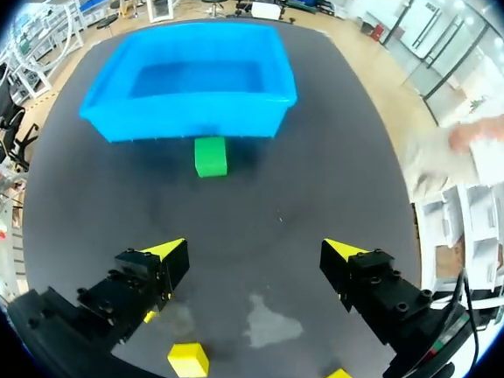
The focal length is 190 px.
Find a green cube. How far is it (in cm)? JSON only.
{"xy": [209, 148], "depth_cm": 17.2}
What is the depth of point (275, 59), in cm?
18.4
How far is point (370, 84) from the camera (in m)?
1.493
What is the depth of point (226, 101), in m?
0.150
